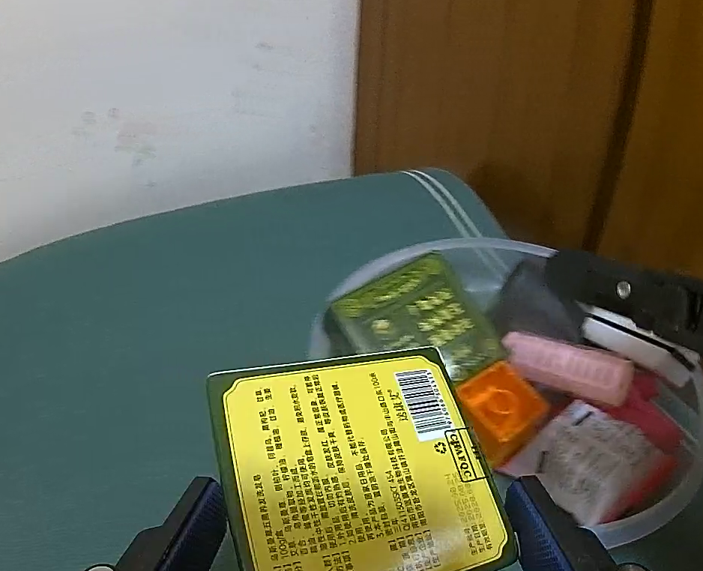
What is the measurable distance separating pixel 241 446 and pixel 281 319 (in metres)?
0.164

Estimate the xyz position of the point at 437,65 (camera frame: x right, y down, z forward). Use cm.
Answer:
(8.5, -23.2, 44.5)

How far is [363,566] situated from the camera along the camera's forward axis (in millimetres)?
81

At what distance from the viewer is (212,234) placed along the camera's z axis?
0.310m

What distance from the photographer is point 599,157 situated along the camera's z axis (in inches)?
12.29

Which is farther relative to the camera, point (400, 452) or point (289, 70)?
point (289, 70)

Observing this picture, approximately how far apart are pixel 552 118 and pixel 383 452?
1.111ft

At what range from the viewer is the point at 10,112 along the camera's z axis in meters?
0.422

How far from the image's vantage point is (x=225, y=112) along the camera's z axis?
1.861 ft

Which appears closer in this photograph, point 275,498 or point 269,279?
point 275,498

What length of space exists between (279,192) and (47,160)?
1.163ft

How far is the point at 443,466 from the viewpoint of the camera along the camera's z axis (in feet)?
0.313

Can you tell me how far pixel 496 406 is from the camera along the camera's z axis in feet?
0.616

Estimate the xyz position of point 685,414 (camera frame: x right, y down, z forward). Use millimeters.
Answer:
(179, 62, 198)

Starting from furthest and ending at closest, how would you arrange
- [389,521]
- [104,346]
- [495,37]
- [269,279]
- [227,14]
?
[227,14], [495,37], [269,279], [104,346], [389,521]

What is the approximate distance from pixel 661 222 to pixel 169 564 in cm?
34.2

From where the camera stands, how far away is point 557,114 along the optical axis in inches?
13.17

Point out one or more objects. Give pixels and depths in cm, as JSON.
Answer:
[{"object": "orange block", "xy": [502, 421], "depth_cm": 18.5}, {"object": "bowl", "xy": [659, 515], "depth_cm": 15.6}, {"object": "yellow box", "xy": [363, 485], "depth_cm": 9.1}, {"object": "green box", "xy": [420, 316], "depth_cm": 19.1}]
